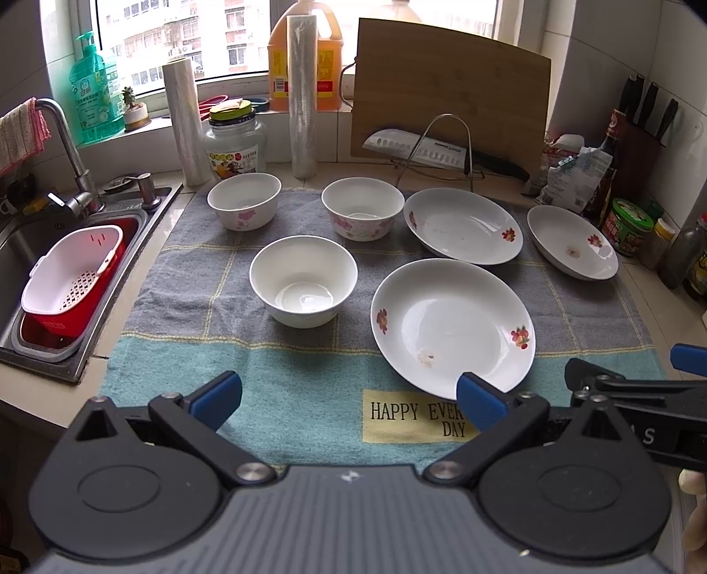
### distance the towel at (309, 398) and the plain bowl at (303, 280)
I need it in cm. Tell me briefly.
Around 14.0 cm, point to point.

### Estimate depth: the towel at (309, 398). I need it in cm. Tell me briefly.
Approximately 29.9 cm.

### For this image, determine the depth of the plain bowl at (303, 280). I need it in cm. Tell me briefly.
37.8 cm.

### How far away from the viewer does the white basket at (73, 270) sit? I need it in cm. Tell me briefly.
Estimated at 46.5 cm.

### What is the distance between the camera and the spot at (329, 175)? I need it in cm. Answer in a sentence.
The depth is 58.0 cm.

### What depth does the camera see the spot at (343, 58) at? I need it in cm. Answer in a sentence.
Its depth is about 48.8 cm.

